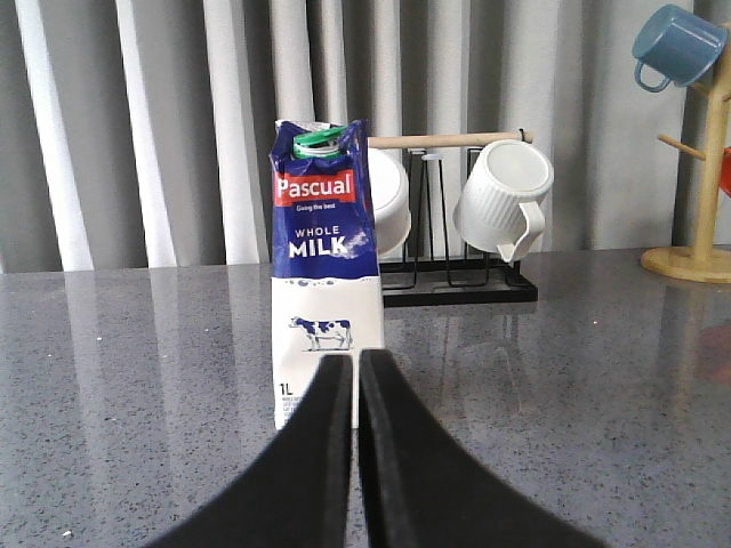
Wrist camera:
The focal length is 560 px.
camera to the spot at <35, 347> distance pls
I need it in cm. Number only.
52.1
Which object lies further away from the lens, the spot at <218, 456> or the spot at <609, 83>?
spot at <609, 83>
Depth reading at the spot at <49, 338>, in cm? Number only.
54.1
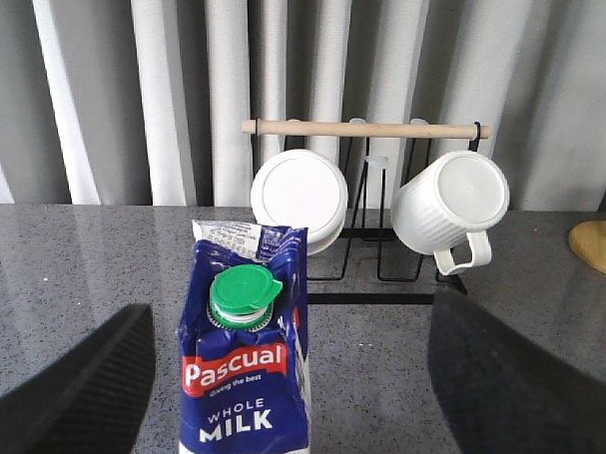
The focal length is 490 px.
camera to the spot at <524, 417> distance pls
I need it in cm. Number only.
7.5
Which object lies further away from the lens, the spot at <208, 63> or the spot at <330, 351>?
spot at <208, 63>
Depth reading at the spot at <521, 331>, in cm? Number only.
49.7
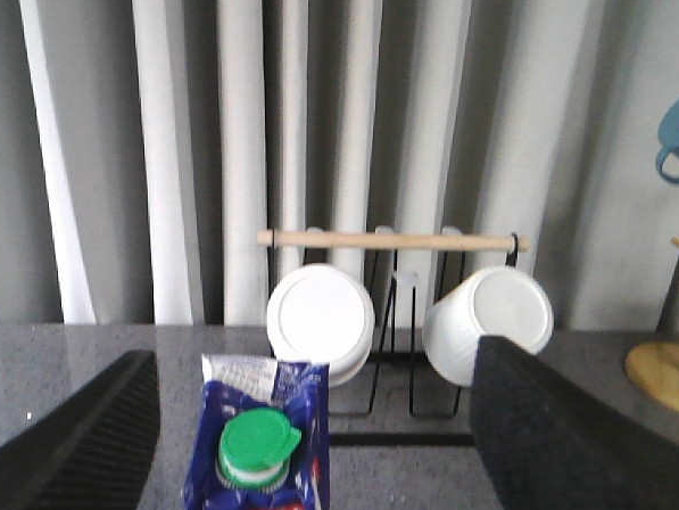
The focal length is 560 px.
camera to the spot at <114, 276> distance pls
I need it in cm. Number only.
65.2
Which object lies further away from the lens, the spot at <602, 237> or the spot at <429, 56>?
spot at <602, 237>
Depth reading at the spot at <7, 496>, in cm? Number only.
6.5
